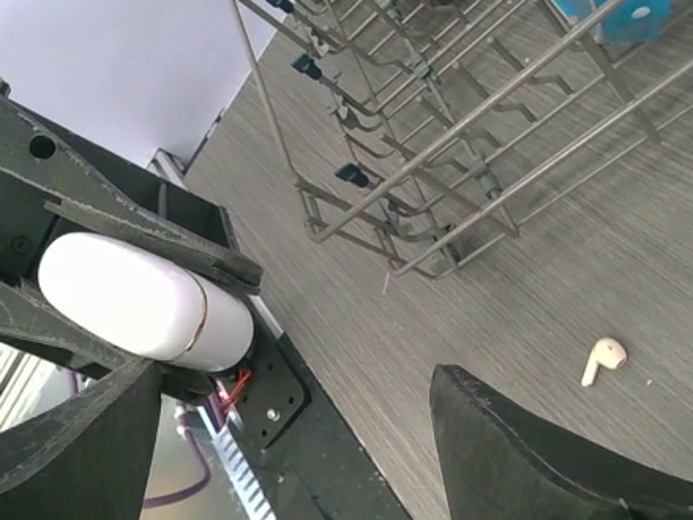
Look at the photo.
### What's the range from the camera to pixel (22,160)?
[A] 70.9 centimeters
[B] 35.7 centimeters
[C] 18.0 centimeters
C

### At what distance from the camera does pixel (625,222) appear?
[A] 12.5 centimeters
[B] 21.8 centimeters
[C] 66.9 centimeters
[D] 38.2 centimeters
D

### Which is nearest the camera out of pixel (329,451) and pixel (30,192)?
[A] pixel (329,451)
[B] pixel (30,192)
B

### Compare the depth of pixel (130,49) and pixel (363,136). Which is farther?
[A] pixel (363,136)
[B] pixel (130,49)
B

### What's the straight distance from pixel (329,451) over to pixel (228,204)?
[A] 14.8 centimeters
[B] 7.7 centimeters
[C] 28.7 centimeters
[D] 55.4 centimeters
C

